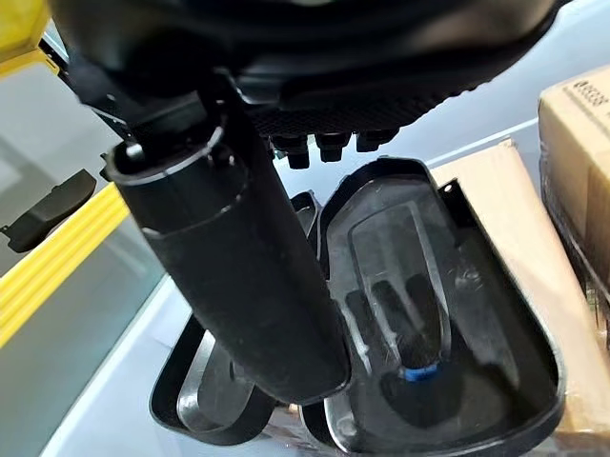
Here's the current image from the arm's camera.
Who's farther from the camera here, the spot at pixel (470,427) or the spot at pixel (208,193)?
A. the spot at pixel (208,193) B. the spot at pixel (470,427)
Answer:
B. the spot at pixel (470,427)
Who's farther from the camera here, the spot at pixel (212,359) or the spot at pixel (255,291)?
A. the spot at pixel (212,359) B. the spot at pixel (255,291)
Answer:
A. the spot at pixel (212,359)
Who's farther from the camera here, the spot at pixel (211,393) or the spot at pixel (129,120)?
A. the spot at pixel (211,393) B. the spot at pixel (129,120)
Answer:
A. the spot at pixel (211,393)
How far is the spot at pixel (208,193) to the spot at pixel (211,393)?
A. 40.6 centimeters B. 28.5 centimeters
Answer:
B. 28.5 centimeters
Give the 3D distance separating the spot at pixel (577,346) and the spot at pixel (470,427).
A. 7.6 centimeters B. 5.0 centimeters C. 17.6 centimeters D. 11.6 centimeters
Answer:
A. 7.6 centimeters
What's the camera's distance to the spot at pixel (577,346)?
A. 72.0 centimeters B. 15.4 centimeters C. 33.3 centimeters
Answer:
B. 15.4 centimeters
